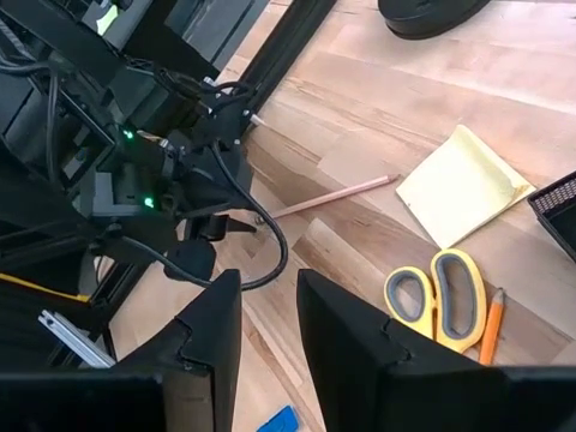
Working leftmost-first in the camera view, which should be grasped before the other, the orange pencil @ column 498, row 300 or the scissors @ column 400, row 275?
the scissors

If this photo were mirrored horizontally, would the orange pencil @ column 498, row 300 appear to the right or left of the scissors @ column 400, row 275?
left

